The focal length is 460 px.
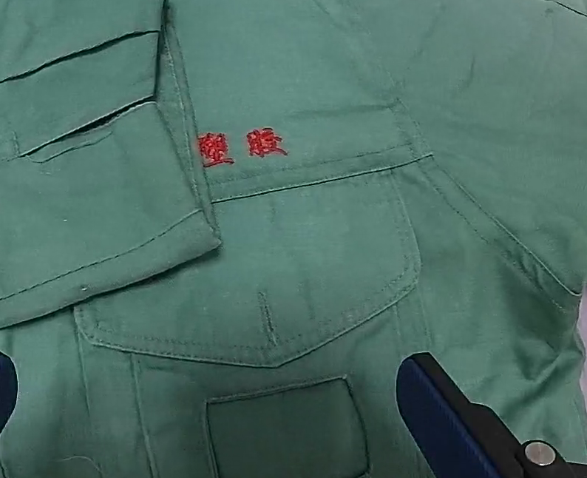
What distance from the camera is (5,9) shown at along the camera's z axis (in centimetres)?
13.2

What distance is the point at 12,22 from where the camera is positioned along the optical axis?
0.133 meters

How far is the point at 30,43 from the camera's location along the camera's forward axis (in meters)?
0.135

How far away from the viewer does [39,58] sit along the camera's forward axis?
0.449 feet
